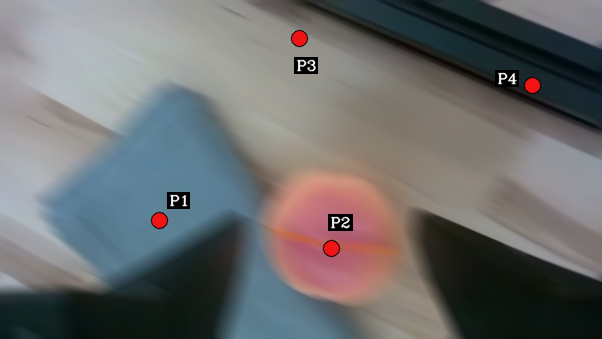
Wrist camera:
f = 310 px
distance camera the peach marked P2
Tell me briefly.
The distance between the lens and the peach marked P2 is 4.4in.
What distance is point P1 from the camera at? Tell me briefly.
The depth of point P1 is 6.1in.
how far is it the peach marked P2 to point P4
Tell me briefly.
The vector from the peach marked P2 to point P4 has a length of 3.6in.
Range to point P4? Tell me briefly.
Looking through the camera, point P4 is about 4.2in away.
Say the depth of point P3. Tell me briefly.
The camera sees point P3 at a depth of 5.4in.
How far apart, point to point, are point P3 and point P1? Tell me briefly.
distance from point P3 to point P1 is roughly 4.4in
